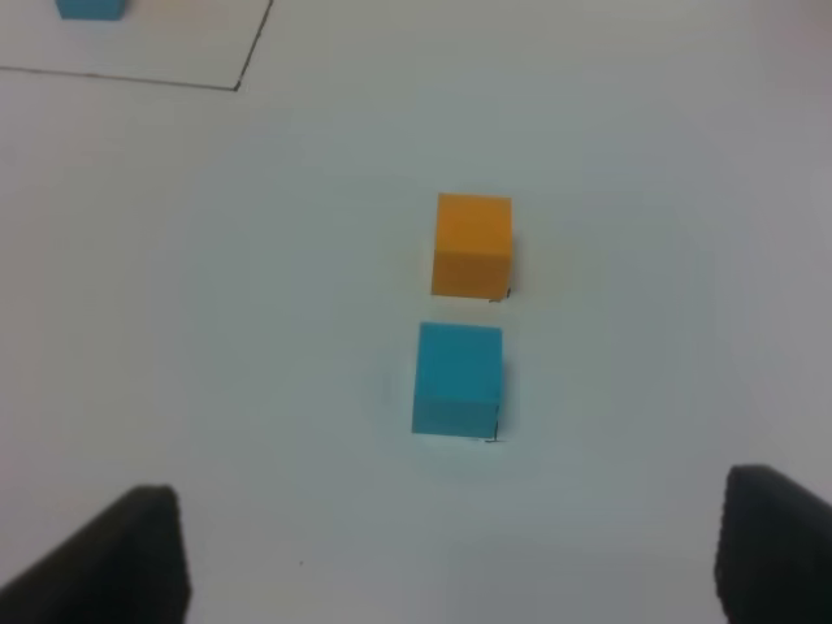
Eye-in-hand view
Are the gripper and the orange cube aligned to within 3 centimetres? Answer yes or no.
No
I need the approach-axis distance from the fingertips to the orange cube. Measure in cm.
29.3 centimetres
